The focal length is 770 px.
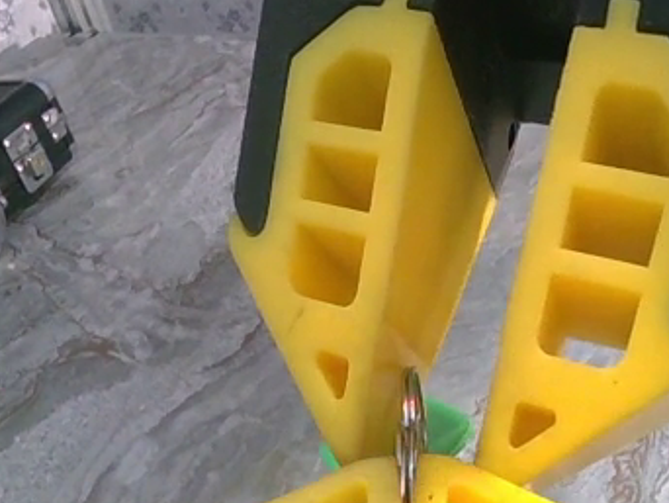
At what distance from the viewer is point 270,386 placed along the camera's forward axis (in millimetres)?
364

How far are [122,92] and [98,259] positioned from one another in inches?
9.29

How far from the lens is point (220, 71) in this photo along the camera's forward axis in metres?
0.661

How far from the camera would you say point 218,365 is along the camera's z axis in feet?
1.249

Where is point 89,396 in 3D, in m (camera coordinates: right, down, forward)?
(-0.117, 0.069, 0.380)

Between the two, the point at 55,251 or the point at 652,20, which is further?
the point at 55,251

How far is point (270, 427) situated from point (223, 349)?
0.059 m

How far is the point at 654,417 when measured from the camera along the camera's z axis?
0.301ft

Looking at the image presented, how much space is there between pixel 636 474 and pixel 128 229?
331 mm

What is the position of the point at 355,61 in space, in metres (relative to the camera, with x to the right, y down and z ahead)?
(0.003, -0.026, 0.105)

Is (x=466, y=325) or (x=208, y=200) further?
(x=208, y=200)

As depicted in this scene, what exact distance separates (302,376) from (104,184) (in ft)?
1.520

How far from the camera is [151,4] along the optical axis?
85.1 cm

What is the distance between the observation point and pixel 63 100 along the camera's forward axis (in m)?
0.665

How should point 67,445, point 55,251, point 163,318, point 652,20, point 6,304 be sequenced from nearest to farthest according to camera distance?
point 652,20 → point 67,445 → point 163,318 → point 6,304 → point 55,251

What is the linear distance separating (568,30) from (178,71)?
0.591 meters

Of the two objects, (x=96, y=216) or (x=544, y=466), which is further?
(x=96, y=216)

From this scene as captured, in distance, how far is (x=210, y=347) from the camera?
39.2cm

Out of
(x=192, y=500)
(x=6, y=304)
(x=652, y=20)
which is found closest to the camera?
(x=652, y=20)

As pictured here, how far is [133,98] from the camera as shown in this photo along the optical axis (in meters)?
0.646

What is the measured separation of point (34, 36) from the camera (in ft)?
2.776

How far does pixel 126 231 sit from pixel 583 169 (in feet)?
1.405

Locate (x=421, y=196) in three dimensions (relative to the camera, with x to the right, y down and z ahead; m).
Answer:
(0.012, -0.008, 0.108)
